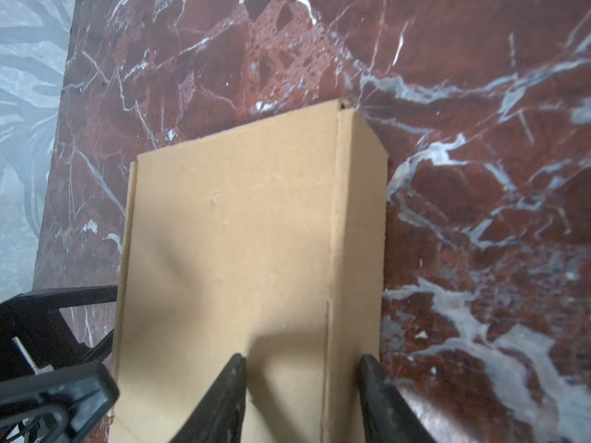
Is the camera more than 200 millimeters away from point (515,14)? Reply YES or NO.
NO.
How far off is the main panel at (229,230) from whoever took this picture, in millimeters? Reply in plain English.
110 millimeters from the camera.
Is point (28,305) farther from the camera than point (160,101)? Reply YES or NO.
NO.
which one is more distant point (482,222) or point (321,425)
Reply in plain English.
That's point (482,222).
